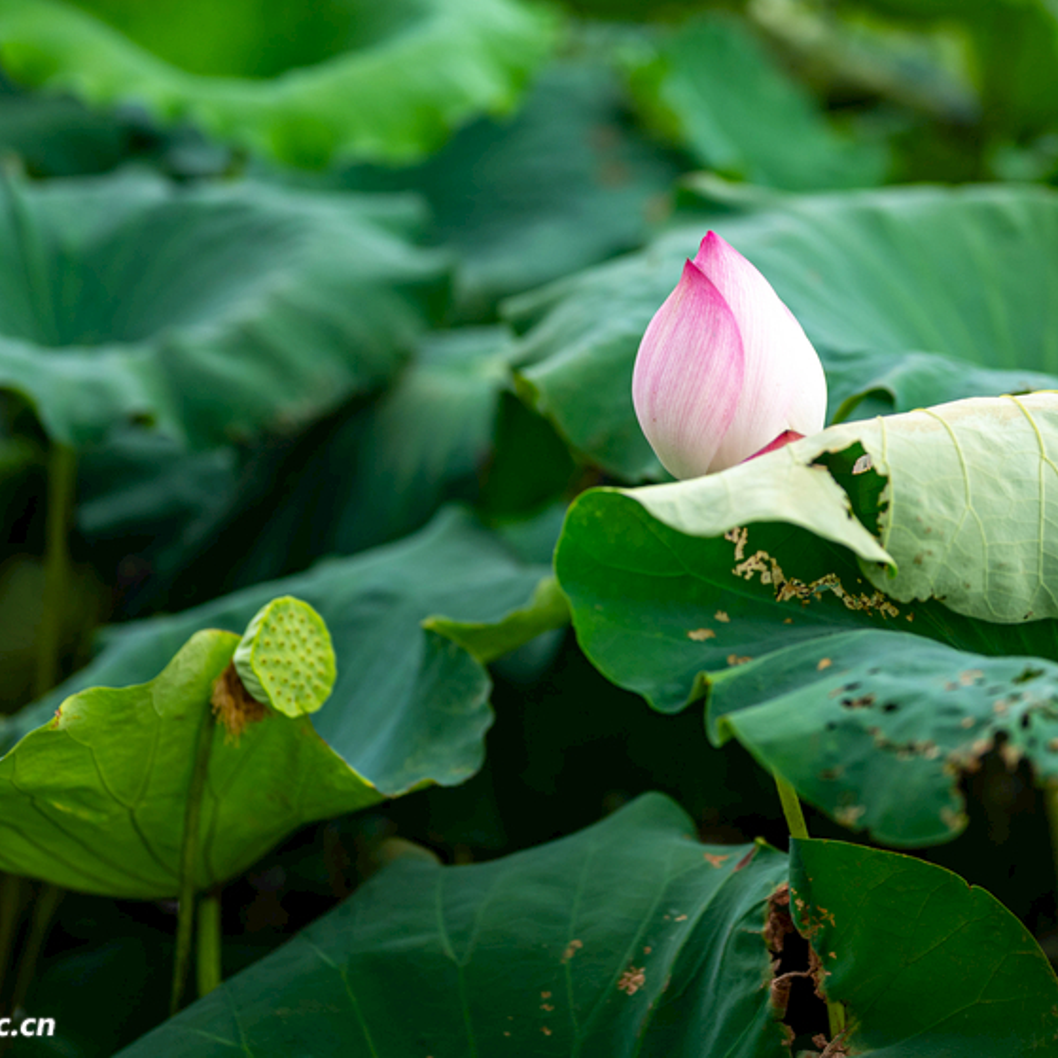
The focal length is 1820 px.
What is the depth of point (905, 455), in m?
0.754
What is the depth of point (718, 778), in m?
1.163
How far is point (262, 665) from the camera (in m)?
0.852
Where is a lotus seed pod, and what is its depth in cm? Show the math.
Location: (288, 657)
Opposite edges: (279, 599), (296, 716)
Span in pixels = √((296 − 279)² + (716 − 599)²) = 118 px
Real span ≈ 5.6 cm
Distance from the camera = focal length × real span / span in pixels = 1820 × 5.6 / 118 = 86.4 cm
